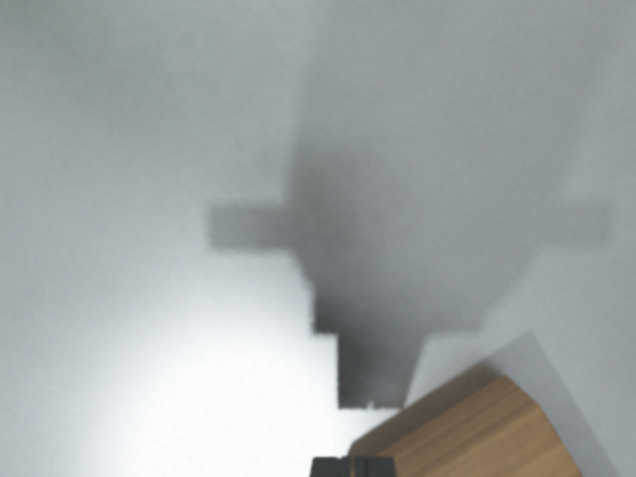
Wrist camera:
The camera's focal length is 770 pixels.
Seen from the camera, the point at (63, 134) lies at a depth of 21 cm.
From the lens, the point at (487, 206) is about 21 cm away.
The distance between the lens and the point at (111, 5) is 20 cm.
Relative to the camera, the point at (330, 450) sits at a depth of 21 cm.
In this image, the depth of the point at (119, 273) is roughly 21 cm.
The camera is separated from the point at (438, 146) by 21 cm.
Looking through the camera, the point at (248, 10) is about 20 cm away.
The 3D distance between the point at (438, 146) and the point at (111, 5) comes to 9 cm.
